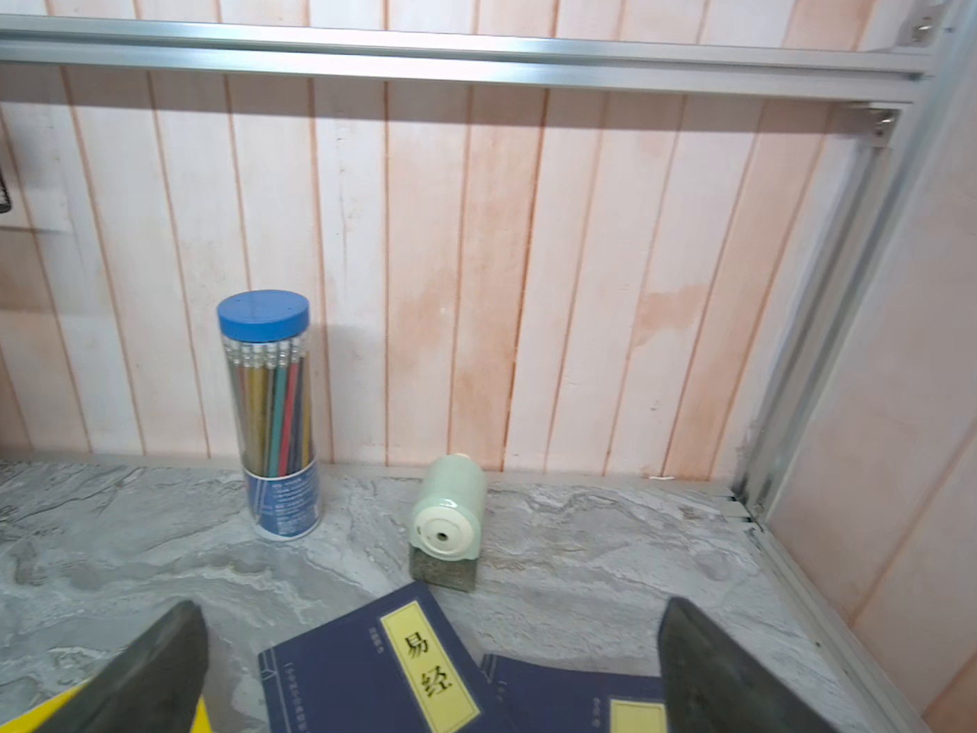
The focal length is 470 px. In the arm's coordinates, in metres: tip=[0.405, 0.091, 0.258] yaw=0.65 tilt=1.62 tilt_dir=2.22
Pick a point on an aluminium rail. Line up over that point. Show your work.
Aluminium rail: at (445, 50)
Where the gripper would land: below the image
Gap right in the image ~ 0.003 m
Gap up in the image ~ 0.337 m
Image right, in the arm's axes = (cos(yaw), sin(yaw)) = (cos(0.65), sin(0.65)) = (0.796, 0.605)
Image up, in the arm's axes = (-sin(yaw), cos(yaw)) = (-0.605, 0.796)
Move = gap right * image right + gap up * image up = 0.003 * (0.796, 0.605) + 0.337 * (-0.605, 0.796) = (-0.201, 0.270) m
Target = tip + move = (0.405, 0.091) + (-0.201, 0.270) = (0.204, 0.361) m
Distance to move = sqrt((-0.201)**2 + 0.270**2) = 0.337 m
Lined up before the move (within 0.02 m)? 0.337 >= 0.02, so no
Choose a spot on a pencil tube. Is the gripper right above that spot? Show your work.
Pencil tube: at (273, 413)
Where the gripper would land: below the image
Gap right in the image ~ -0.130 m
Gap up in the image ~ 0.257 m
Image right, in the arm's axes = (cos(yaw), sin(yaw)) = (cos(0.65), sin(0.65)) = (0.796, 0.605)
Image up, in the arm's axes = (-sin(yaw), cos(yaw)) = (-0.605, 0.796)
Move = gap right * image right + gap up * image up = -0.130 * (0.796, 0.605) + 0.257 * (-0.605, 0.796) = (-0.259, 0.126) m
Target = tip + move = (0.405, 0.091) + (-0.259, 0.126) = (0.146, 0.217) m
Distance to move = sqrt((-0.259)**2 + 0.126**2) = 0.288 m
Lined up (within 0.02 m)? 0.288 >= 0.02, so no
